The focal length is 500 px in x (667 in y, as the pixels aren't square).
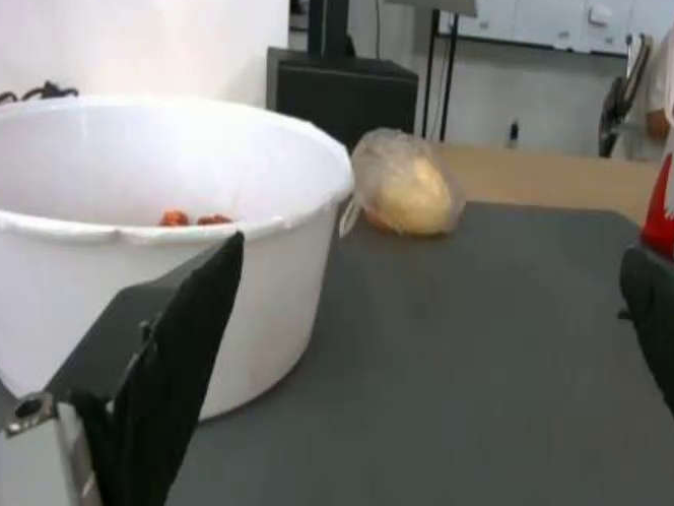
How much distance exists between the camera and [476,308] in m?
0.398

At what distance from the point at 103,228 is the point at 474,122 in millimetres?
3209

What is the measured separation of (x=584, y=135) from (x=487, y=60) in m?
0.843

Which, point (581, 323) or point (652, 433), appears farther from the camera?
point (581, 323)

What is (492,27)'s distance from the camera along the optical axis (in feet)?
9.300

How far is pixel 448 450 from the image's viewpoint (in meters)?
0.274

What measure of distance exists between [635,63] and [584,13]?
0.916 metres

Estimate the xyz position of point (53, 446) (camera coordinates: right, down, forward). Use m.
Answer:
(-0.040, 0.021, 0.074)

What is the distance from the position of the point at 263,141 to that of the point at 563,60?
10.597ft

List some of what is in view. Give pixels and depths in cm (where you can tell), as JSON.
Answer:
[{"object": "knotted bag", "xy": [408, 183], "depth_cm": 48.2}, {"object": "bowl", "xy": [139, 231]}]

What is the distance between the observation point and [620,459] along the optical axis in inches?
10.79

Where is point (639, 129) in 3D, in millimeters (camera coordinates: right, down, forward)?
(1329, -409, 2017)

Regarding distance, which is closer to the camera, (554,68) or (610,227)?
(610,227)

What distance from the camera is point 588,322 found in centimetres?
39.1

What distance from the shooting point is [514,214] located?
581 millimetres

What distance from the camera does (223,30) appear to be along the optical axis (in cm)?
78.5

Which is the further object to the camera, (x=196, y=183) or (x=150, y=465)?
(x=196, y=183)

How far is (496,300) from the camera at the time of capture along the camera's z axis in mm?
410
